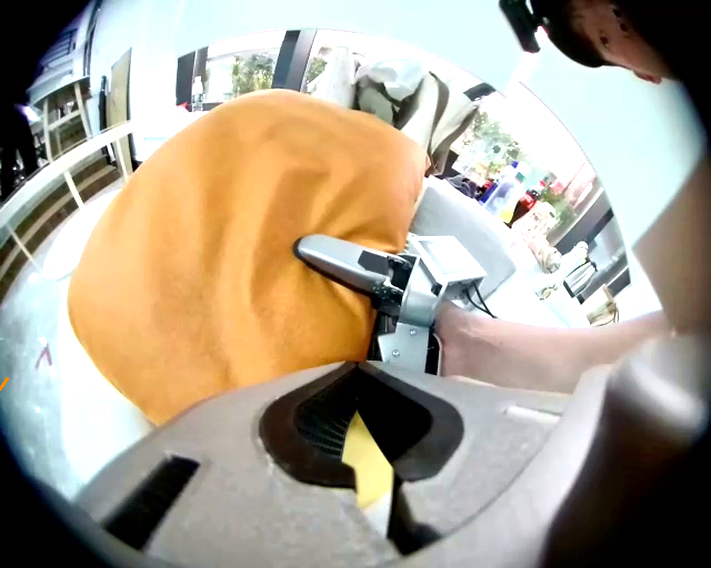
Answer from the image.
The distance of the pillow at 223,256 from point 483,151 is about 48 inches.
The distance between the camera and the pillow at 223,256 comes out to 4 inches.
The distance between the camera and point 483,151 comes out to 26 inches.
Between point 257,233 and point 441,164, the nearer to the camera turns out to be point 257,233.
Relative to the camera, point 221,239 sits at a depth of 4 inches.
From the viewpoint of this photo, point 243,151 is 4 inches away.
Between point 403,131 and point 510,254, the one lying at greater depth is point 403,131.
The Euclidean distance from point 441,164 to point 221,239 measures 21 inches.
